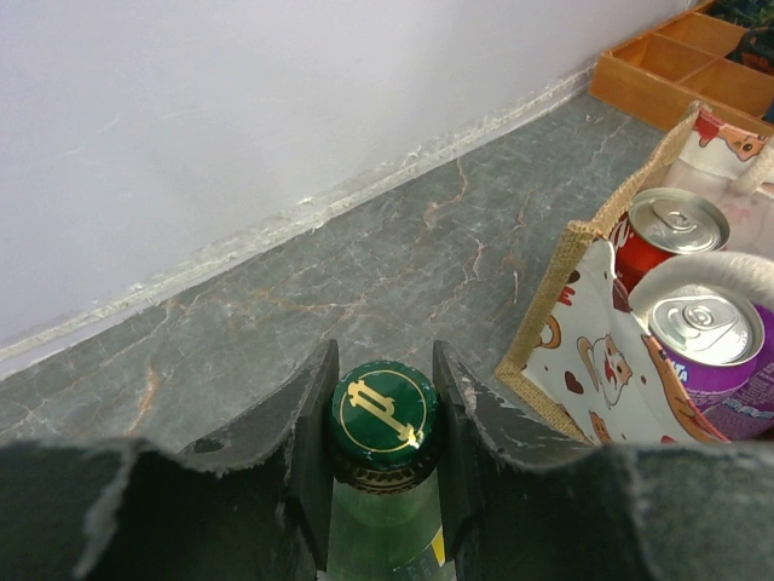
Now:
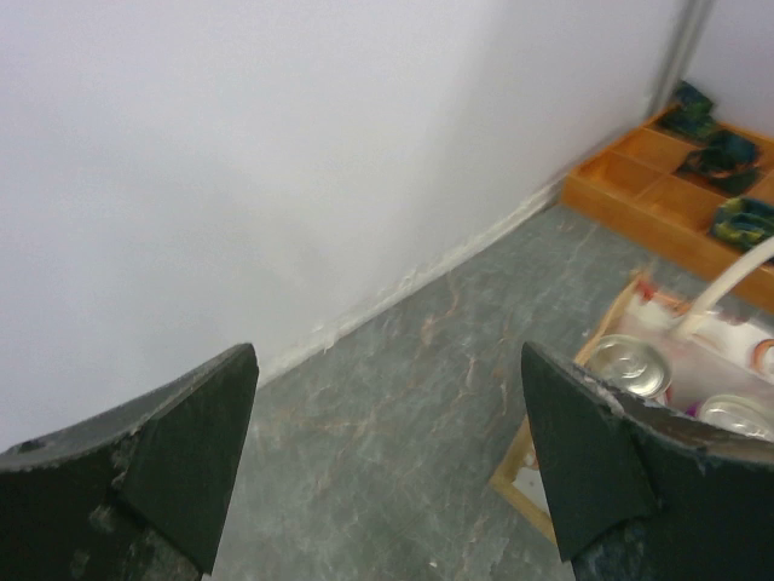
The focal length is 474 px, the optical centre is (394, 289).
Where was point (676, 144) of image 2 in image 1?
[730, 29]
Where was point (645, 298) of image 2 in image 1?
[706, 136]
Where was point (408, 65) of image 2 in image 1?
out of view
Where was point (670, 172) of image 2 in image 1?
[722, 56]
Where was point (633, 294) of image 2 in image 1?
[690, 132]
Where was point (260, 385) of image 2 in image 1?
[237, 262]
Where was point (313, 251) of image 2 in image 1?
[300, 94]
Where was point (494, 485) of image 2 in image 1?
[500, 375]
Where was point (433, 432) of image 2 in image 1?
[432, 317]
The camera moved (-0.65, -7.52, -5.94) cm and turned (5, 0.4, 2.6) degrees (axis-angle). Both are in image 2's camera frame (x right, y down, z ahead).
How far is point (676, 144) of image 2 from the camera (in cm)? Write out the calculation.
Match in image 1: (730, 29)
Lens distortion: small
Corrected for the turn = (730, 29) rotated by (-5, -0.4, -2.6) degrees = (700, 68)
Shift in y = 68 - 144 = -76 px
Pixels from centre = 68 - 289 = -221 px
Depth = (focal length * move down - pixels from centre * move ahead) / shift = (474 * (-7.52) - (-221) * (-5.94)) / (-76) = (-3564.48 - 1312.74) / (-76) = -4877.22 / (-76) = 64.2 cm
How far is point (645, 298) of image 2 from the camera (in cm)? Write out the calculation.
Match in image 1: (706, 136)
Lens distortion: small
Corrected for the turn = (706, 136) rotated by (-5, -0.4, -2.6) degrees = (687, 168)
Shift in y = 168 - 298 = -130 px
Pixels from centre = 168 - 289 = -121 px
Depth = (focal length * move down - pixels from centre * move ahead) / shift = (474 * (-7.52) - (-121) * (-5.94)) / (-130) = (-3564.48 - 718.74) / (-130) = -4283.22 / (-130) = 32.9 cm
